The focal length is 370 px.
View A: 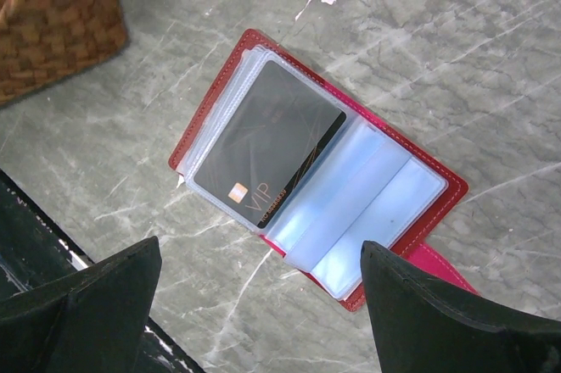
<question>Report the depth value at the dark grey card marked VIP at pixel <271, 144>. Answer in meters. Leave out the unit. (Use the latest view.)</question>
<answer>0.213</answer>
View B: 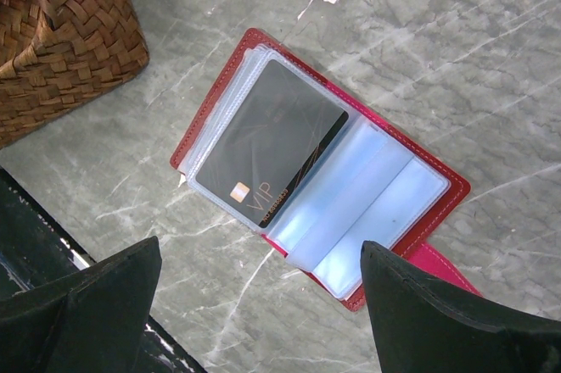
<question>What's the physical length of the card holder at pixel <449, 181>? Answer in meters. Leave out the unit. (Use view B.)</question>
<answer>0.161</answer>
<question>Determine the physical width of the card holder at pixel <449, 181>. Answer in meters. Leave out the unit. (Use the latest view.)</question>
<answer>0.101</answer>
